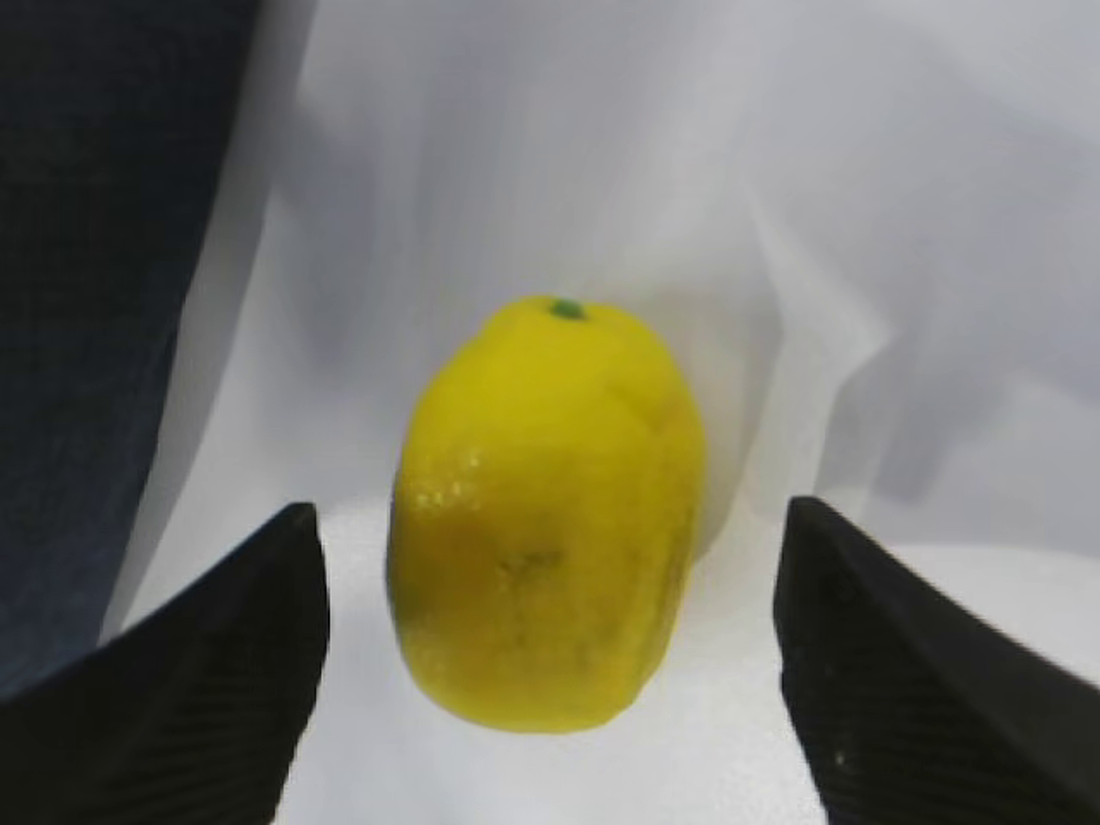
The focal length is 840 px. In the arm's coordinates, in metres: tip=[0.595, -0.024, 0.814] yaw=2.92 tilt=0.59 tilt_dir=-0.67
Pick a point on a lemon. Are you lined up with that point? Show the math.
Lemon: pixel (549, 514)
Spot straight below the gripper: (545, 558)
Gap right in the picture ≈ 0.006 m
Gap up in the picture ≈ 0.010 m
Picture right, in the arm's axes = (cos(yaw), sin(yaw)) = (cos(2.92), sin(2.92)) = (-0.976, 0.220)
Picture up, in the arm's axes = (-sin(yaw), cos(yaw)) = (-0.220, -0.976)
Move = gap right · picture right + gap up · picture up = 0.006 · (-0.976, 0.220) + 0.010 · (-0.220, -0.976) = (-0.008, -0.008) m
Goal = tip + move = (0.595, -0.024) + (-0.008, -0.008) = (0.587, -0.032) m
Distance to move = √((-0.008)² + (-0.008)²) = 0.011 m
Lined up (within 0.02 m)? 0.011 < 0.02, so yes
